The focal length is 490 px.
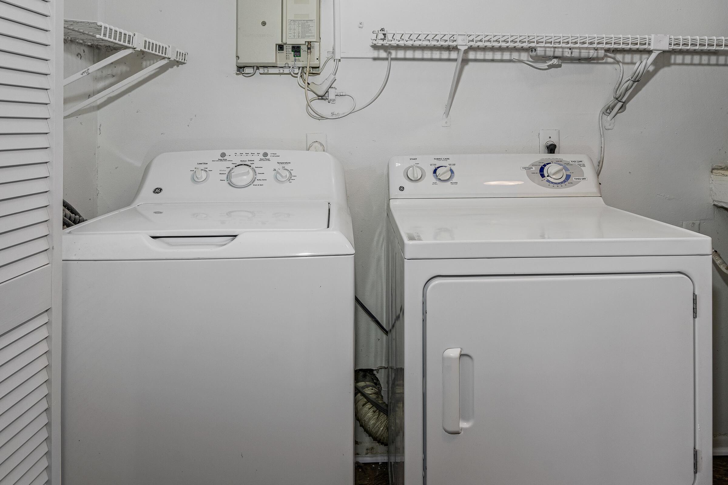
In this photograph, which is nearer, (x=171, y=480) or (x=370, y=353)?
(x=171, y=480)

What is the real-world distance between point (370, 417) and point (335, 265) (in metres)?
0.90

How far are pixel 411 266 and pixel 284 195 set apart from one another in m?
0.64

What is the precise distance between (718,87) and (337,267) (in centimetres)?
172

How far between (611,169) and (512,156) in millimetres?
451

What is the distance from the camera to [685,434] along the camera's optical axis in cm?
110

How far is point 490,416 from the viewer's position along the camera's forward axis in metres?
1.08

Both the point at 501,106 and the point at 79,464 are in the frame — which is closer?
the point at 79,464

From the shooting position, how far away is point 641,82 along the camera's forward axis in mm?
1817

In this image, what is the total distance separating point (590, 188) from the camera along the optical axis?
5.41 feet

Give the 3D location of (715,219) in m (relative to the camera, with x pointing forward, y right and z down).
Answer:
(1.86, 1.35, -0.09)

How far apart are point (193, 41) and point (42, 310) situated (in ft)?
3.81

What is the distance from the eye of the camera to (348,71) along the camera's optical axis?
1775mm

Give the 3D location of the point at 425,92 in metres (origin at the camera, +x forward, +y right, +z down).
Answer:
(1.79, 0.23, -0.56)

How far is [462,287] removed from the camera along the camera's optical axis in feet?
3.46

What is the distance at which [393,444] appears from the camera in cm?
149

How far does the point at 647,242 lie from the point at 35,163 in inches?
51.6

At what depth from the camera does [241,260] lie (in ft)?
3.42

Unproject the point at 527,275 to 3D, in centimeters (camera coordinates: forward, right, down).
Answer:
(107, 36, 7)

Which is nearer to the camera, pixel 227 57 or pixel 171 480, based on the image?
pixel 171 480

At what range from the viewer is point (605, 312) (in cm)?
107
